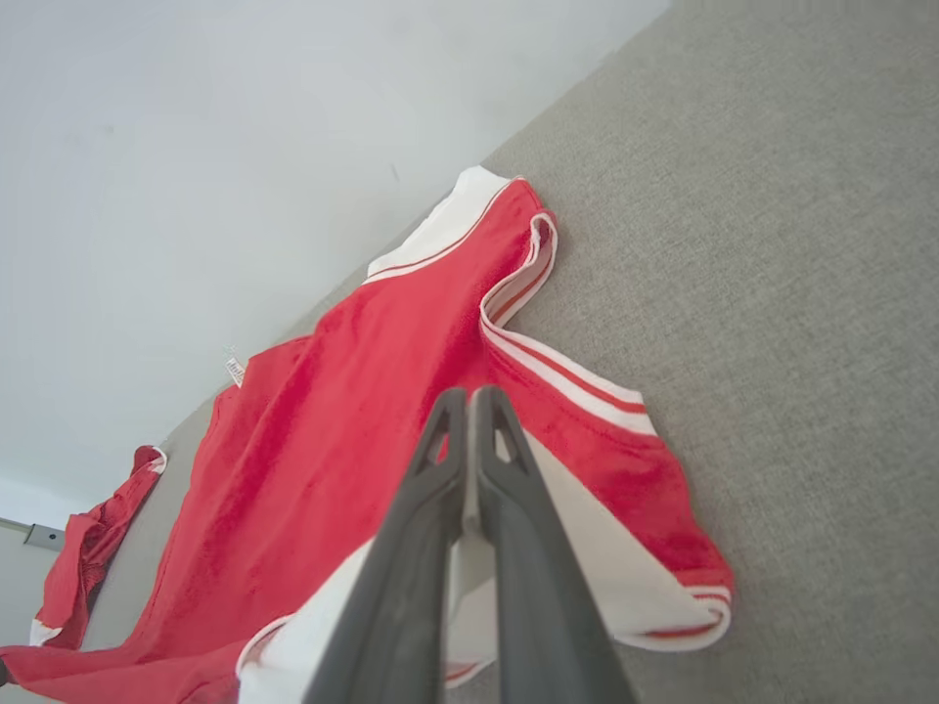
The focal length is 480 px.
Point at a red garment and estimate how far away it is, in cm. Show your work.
Pixel: (95, 531)
Opposite edges: (65, 533), (113, 556)
Size in the image = √((113 − 65)² + (556 − 533)²) = 53 px
Real size ≈ 6.2 cm
Distance from the camera = focal length × real size ÷ size in the image = 480 × 6.2 ÷ 53 = 56.2 cm
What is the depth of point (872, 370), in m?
0.141
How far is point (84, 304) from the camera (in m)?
0.682
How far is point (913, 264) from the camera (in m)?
0.147
